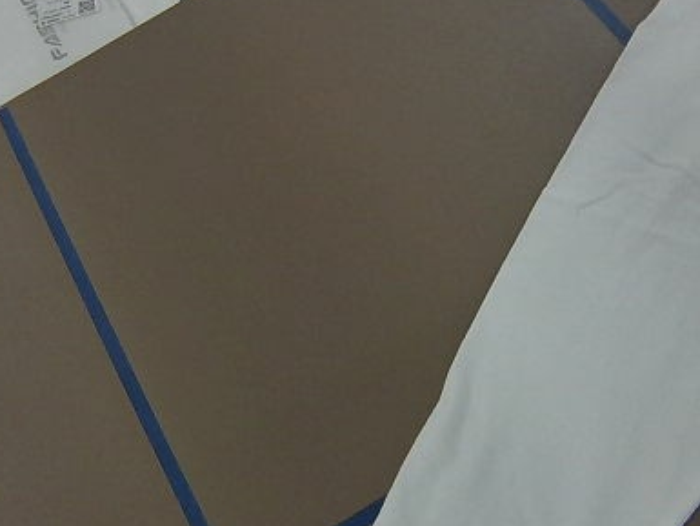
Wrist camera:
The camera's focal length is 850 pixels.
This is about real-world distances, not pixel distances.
<question>Please determine how far apart point 244,508 and point 400,503 are.</question>
<answer>94 mm</answer>
<question>Looking at this photo, what's the depth of point 433,50?</question>
<answer>601 mm</answer>
<question>Looking at this photo, what's the depth of point 517,419?</question>
<answer>499 mm</answer>
<question>Point 206,377 is how far from the camera?</question>
<answer>536 mm</answer>
<question>How far apart are point 433,50 and point 477,455 in real space, point to point?</question>
<answer>284 mm</answer>
<question>How far apart are point 206,377 and point 404,361 in real space, point to point?</question>
<answer>127 mm</answer>
<question>Estimate the camera's range to point 244,508.</question>
<answer>503 mm</answer>
